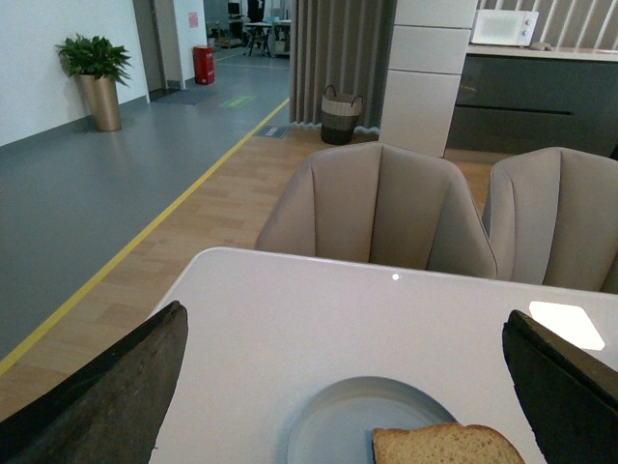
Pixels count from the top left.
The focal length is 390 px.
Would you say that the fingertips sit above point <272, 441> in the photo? Yes.
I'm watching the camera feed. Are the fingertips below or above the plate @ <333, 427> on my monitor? Above.
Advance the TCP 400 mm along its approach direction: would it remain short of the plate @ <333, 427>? No.
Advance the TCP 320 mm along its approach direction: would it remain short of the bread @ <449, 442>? No.
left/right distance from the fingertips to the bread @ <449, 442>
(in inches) right by 5.3
